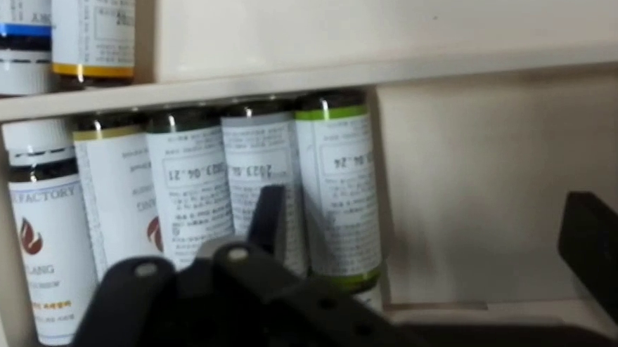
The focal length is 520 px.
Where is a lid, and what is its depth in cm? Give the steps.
Location: (41, 135)
Endpoints: (4, 139), (71, 132)
Size in the image = √((71 - 4)² + (139 - 132)²) = 67 px
Real size ≈ 2.1 cm
Depth = focal length × real size / size in the image = 520 × 2.1 / 67 = 16.3 cm
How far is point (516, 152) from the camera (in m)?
0.18
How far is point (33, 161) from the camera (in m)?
0.17
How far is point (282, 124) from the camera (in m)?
0.16
